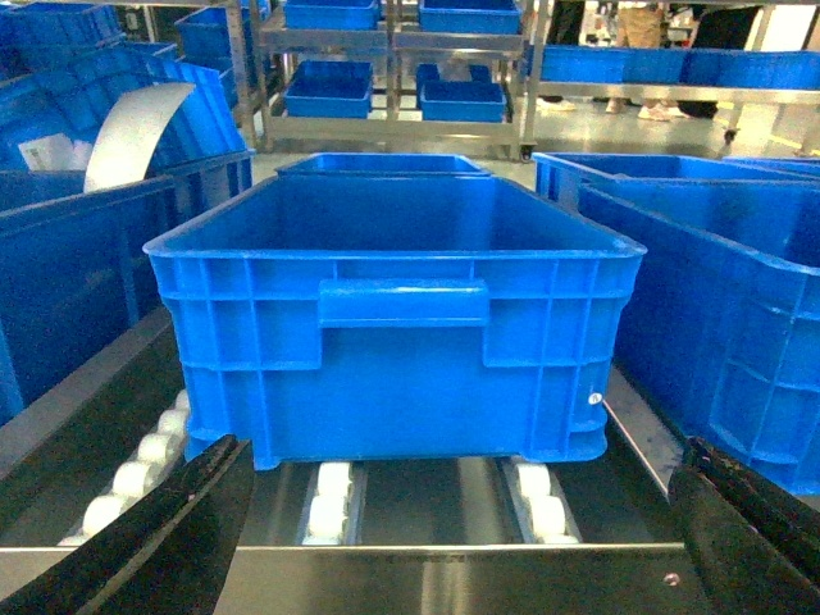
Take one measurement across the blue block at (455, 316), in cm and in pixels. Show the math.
Actual size ≈ 28.5 cm
Edges: (174, 325), (618, 312)
Apparent size = √((618 − 174)² + (325 − 312)²) = 444 px
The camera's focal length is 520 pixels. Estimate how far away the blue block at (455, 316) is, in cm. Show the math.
Distance = focal length × actual size / apparent size = 520 × 28.5 / 444 = 33.4 cm
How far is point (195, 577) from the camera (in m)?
0.08
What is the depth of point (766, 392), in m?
0.34
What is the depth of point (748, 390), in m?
0.35
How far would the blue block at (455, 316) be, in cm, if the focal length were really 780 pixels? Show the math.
Distance = focal length × actual size / apparent size = 780 × 28.5 / 444 = 50.1 cm
